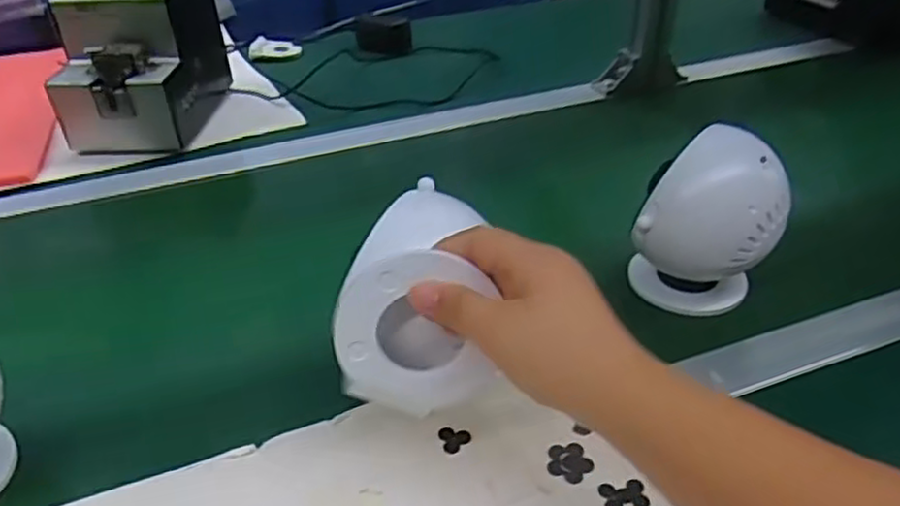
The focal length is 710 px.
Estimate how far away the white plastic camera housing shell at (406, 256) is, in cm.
38.3
